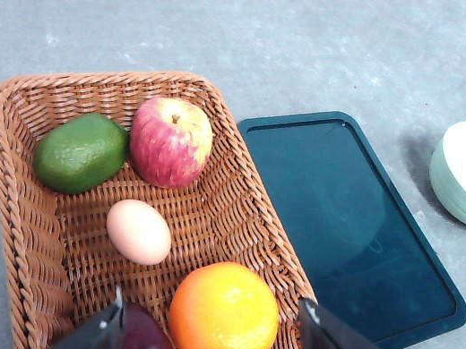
<question>How far should the jaws open to grab the red apple at (171, 131)?</question>
<answer>0.068 m</answer>
<question>Let me know the length of the green bumpy fruit.</question>
<answer>0.081 m</answer>
<question>From the camera, how far is the egg?</question>
<answer>0.304 m</answer>
<question>Is the green bumpy fruit's width bigger than 0.13 m? (yes/no)</question>
<answer>no</answer>
<question>How long do you think the egg is?</question>
<answer>0.058 m</answer>
<question>Verify: width of the egg > 0.081 m? (yes/no)</question>
<answer>no</answer>
